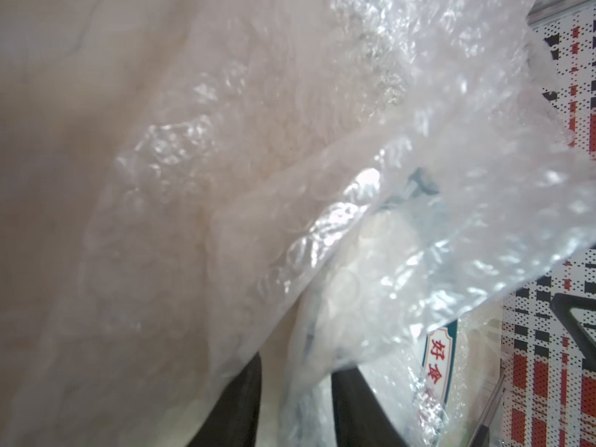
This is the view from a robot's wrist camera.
Estimate the distance between the camera and the spot at column 273, row 423. (Unit: cm) Format: JSON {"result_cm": 11.4}
How much extra depth does the spot at column 258, row 93 have over the spot at column 96, row 231? (Unit: cm) Format: JSON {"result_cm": 3.0}
Measure the spot at column 273, row 423 to the spot at column 512, row 301, straight line. (Unit: cm) Format: JSON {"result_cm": 69.4}
Out of the spot at column 512, row 301 and the spot at column 137, row 40, which one is the farther away? Format: JSON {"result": "spot at column 512, row 301"}
How far would I have to move to get from the spot at column 590, row 381 to the spot at column 96, row 231 in a straight line? (Unit: cm) Format: JSON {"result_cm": 80.8}
